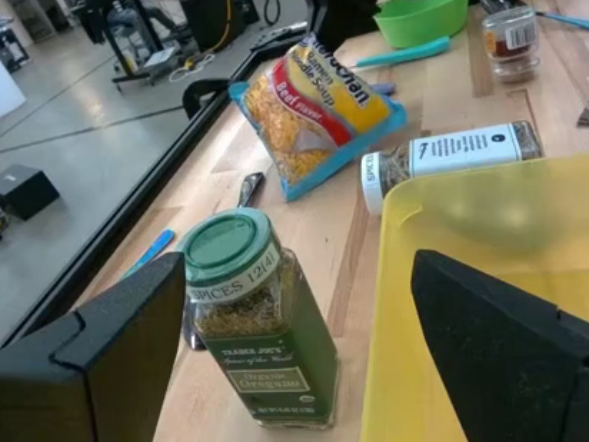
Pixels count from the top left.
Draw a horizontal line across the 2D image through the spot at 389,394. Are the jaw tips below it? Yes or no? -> No.
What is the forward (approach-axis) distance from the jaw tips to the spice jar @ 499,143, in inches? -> About 7.0 in along the axis.
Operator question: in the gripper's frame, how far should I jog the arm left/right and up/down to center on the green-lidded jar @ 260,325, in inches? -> Move the gripper 0.3 in to the left and 2.5 in down.
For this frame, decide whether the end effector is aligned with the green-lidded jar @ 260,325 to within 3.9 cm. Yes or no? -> No
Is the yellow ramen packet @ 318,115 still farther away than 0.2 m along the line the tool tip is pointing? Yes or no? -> Yes
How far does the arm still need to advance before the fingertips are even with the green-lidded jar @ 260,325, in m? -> 0.066 m ahead.
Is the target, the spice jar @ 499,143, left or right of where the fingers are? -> Confirmed: right.
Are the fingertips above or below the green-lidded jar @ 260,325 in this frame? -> In the frame, the fingertips are above the green-lidded jar @ 260,325.
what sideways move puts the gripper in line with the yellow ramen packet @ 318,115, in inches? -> 1.6 in to the right or so.
